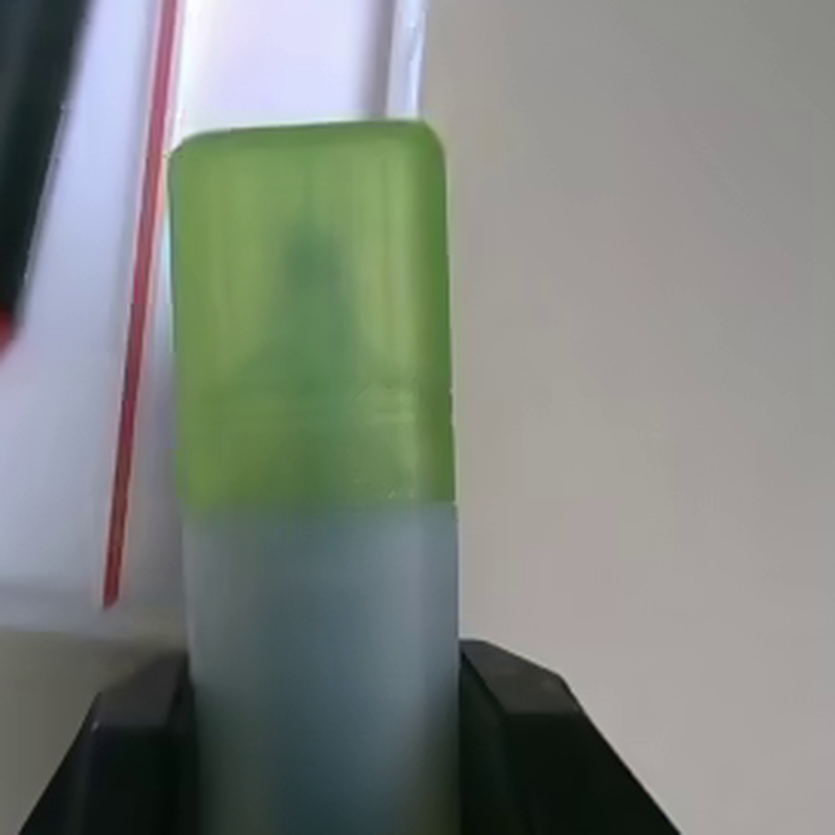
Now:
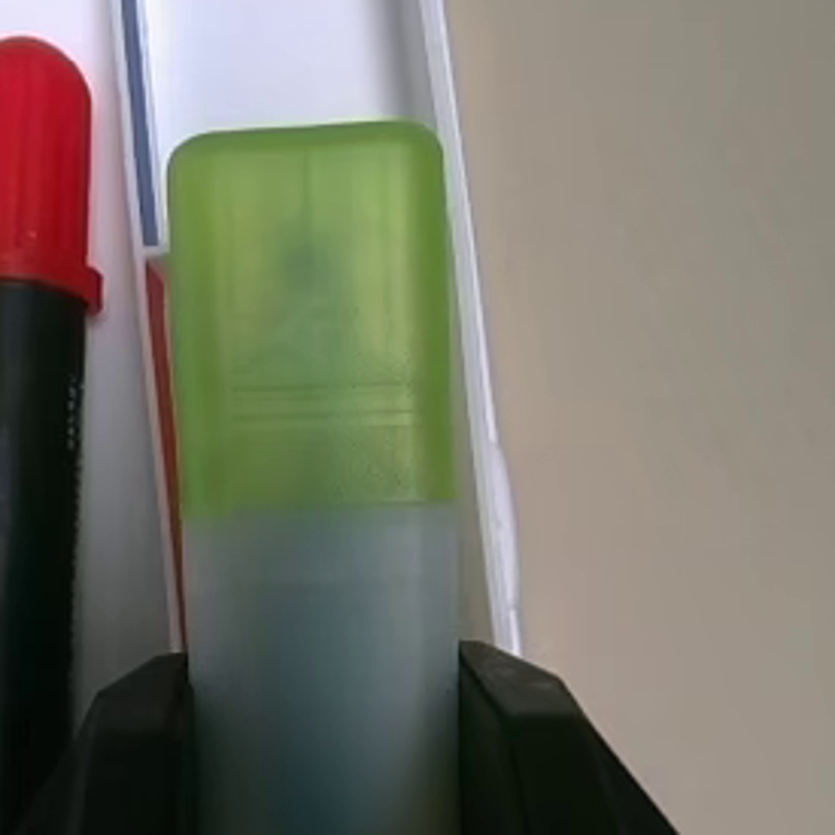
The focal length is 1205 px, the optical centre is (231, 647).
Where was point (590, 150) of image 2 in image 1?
out of view
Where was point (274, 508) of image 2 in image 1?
moved
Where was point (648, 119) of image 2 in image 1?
out of view
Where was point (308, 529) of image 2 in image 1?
moved
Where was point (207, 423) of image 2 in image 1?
moved
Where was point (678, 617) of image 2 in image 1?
[547, 122]
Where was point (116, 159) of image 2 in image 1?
out of view
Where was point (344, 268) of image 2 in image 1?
moved
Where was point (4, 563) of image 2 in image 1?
out of view
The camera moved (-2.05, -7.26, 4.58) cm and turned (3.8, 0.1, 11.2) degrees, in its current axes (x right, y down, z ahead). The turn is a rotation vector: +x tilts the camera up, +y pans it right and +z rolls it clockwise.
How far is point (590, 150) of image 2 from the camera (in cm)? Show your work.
Same point in image 1: out of view, so can't triangulate
Depth ≈ 14.9 cm
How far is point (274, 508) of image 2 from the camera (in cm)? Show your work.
Same point in image 1: it moved, so can't triangulate
Depth ≈ 10.3 cm
